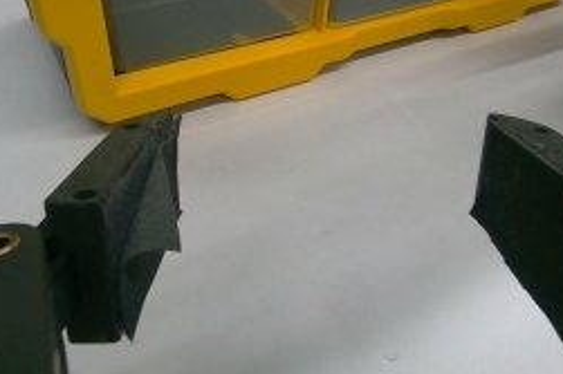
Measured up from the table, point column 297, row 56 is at two centimetres.
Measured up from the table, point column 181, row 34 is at four centimetres.
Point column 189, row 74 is two centimetres above the table.
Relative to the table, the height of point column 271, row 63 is two centimetres.
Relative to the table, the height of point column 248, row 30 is three centimetres.
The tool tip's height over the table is eight centimetres.
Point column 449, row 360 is zero centimetres above the table.
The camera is sixteen centimetres above the table.
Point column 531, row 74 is zero centimetres above the table.
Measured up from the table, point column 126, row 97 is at two centimetres.
